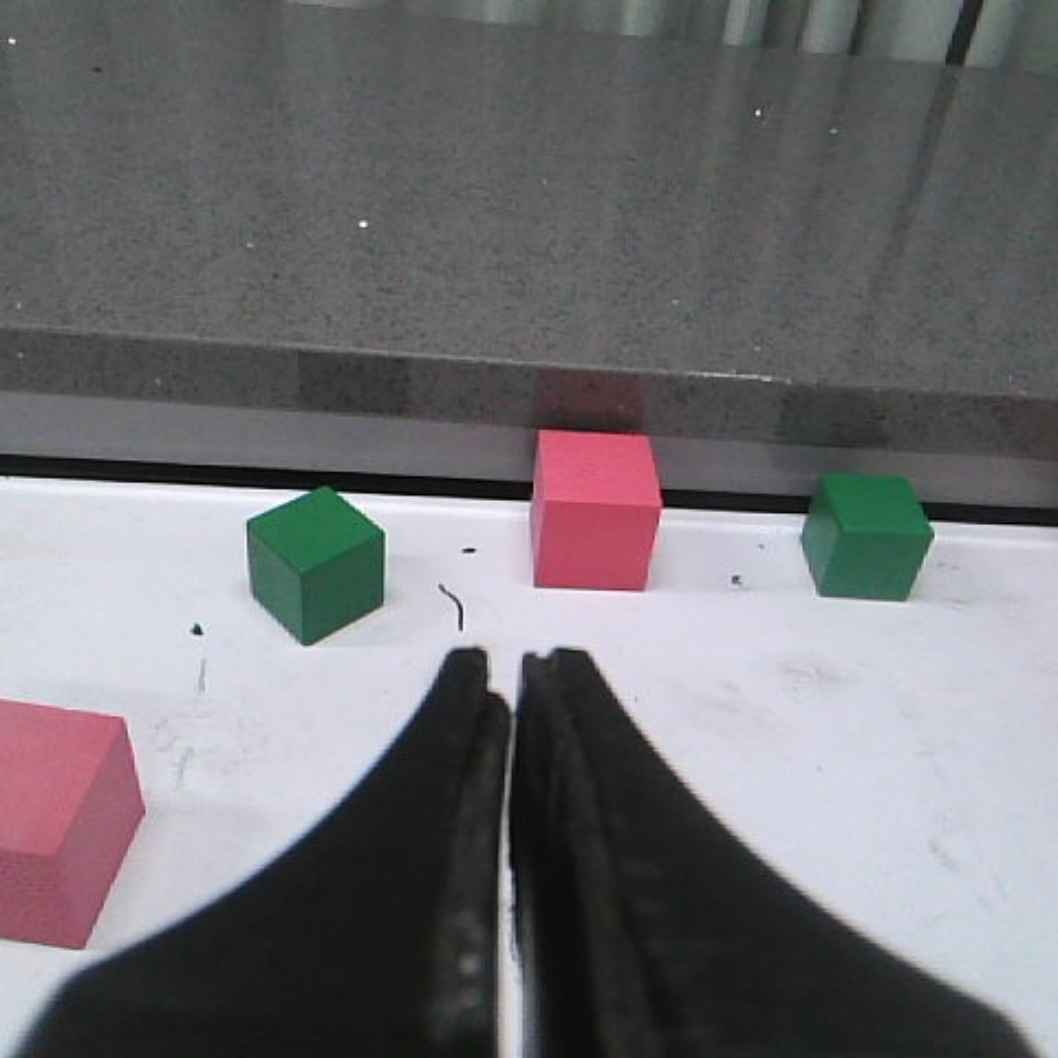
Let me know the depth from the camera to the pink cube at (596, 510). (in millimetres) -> 536 millimetres
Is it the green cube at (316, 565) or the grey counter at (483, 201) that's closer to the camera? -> The green cube
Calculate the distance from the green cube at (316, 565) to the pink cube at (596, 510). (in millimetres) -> 139 millimetres
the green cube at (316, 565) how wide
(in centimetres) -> 7.2 centimetres
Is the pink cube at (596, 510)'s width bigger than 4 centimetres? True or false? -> True
